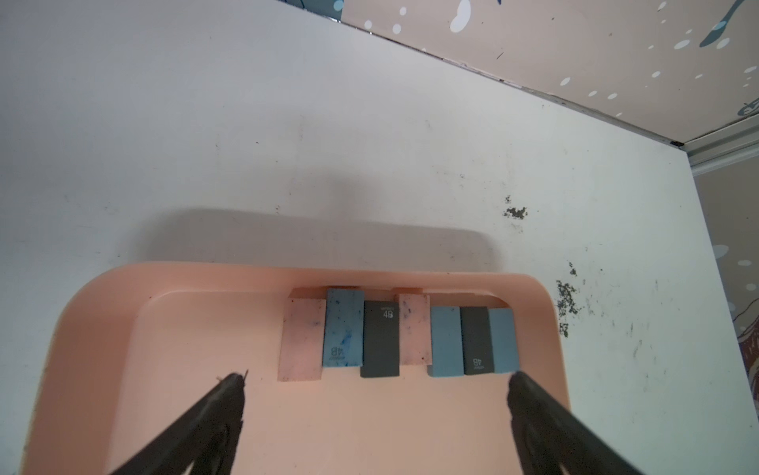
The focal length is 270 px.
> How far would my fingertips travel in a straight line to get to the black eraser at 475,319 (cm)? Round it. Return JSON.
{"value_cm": 13}
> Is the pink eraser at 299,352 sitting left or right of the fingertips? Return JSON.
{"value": "left"}
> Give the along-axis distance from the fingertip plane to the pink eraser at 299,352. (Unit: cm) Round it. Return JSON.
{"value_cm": 5}
